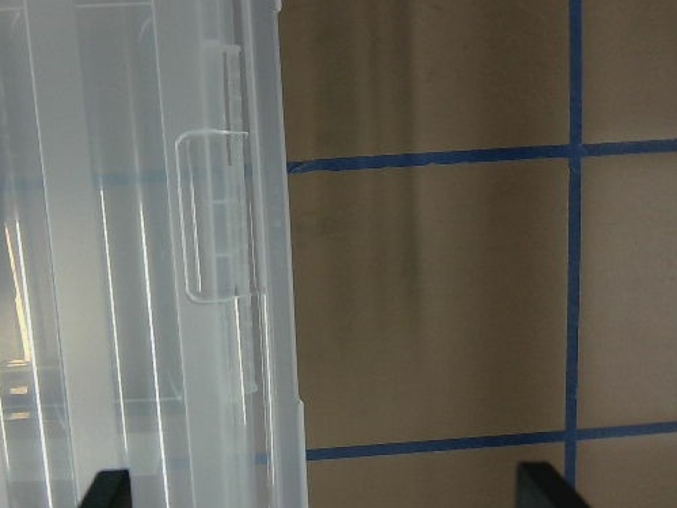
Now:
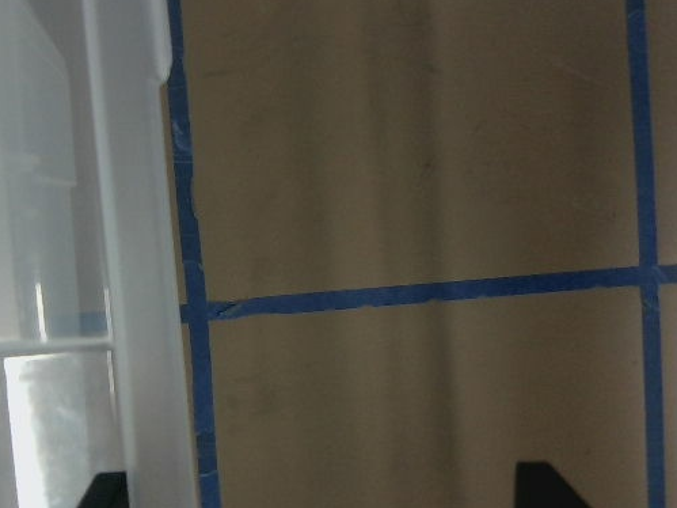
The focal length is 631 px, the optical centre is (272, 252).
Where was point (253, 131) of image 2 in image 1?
[318, 47]
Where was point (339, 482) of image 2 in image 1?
[367, 282]
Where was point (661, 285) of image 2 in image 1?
[583, 158]
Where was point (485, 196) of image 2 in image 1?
[469, 94]
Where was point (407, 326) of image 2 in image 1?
[414, 180]
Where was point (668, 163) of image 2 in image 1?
[591, 75]
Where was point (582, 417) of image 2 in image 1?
[526, 243]
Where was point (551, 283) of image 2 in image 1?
[510, 154]
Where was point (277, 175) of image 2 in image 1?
[333, 77]
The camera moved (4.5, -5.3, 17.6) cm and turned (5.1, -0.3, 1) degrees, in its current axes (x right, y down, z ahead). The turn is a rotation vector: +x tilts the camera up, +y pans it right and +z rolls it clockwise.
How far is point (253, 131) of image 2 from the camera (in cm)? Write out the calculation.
Same point in image 1: (318, 47)
Lens distortion: small
Corrected for the turn = (318, 47) rotated by (-5.1, 0.3, -1) degrees = (317, 107)
Shift in x = 317 - 253 = 64 px
Pixels from centre = 317 - 272 = 45 px
Depth = (focal length · move right - pixels from centre · move ahead) / shift = (631 · 4.5 - 45 · 17.6) / 64 = (2839.5 - 792) / 64 = 2047.5 / 64 = 32.0 cm
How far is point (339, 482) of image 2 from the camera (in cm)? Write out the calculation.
Same point in image 1: (367, 282)
Lens distortion: small
Corrected for the turn = (367, 282) rotated by (-5.1, 0.3, -1) degrees = (372, 337)
Shift in y = 337 - 482 = -145 px
Pixels from centre = 337 - 252 = 85 px
Depth = (focal length · move down - pixels from centre · move ahead) / shift = (631 · (-5.3) - 85 · 17.6) / (-145) = (-3344.3 - 1496) / (-145) = -4840.3 / (-145) = 33.4 cm
